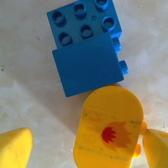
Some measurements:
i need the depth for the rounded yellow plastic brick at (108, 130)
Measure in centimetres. About 8.7 cm
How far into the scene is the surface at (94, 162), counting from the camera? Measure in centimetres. About 8.9 cm
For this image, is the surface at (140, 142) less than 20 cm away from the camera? Yep
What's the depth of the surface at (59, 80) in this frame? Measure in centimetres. About 12.1 cm
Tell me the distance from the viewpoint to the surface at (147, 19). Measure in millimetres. About 110 mm
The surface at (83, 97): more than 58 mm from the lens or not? Yep
